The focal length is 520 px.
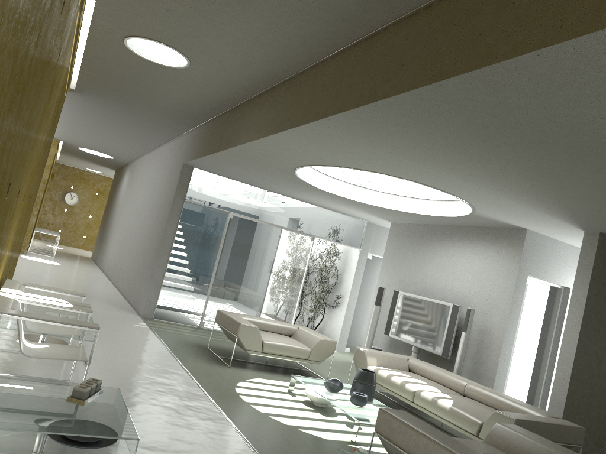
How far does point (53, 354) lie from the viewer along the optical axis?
12.8 ft

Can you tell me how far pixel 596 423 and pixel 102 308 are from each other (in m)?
7.30

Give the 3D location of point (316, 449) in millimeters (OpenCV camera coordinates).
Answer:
(111, 1853, 4364)

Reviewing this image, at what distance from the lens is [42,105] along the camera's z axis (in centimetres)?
336

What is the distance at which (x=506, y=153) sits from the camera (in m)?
4.16

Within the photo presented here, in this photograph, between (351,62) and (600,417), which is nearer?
(351,62)

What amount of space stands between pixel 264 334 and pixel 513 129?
471 centimetres

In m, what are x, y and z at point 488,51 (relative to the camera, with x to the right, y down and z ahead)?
(0.99, -0.94, 2.81)

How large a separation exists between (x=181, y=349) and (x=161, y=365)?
1.16 meters

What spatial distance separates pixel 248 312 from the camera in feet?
31.6

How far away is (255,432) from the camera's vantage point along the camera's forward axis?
4418mm

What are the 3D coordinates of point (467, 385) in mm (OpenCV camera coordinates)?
(1982, 1918, 6335)

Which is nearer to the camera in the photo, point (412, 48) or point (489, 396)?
point (412, 48)

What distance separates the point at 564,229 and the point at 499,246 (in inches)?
42.8

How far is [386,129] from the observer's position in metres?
4.29

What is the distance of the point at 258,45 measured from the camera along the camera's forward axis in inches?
188

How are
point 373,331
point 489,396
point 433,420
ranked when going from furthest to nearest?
point 373,331, point 433,420, point 489,396

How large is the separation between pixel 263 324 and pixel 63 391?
172 inches

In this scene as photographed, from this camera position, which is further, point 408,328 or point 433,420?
point 408,328

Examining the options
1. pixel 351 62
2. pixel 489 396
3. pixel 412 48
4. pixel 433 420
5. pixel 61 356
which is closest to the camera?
pixel 412 48

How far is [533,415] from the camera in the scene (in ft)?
17.1

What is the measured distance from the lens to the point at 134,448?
9.52 feet

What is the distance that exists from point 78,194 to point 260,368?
1789cm
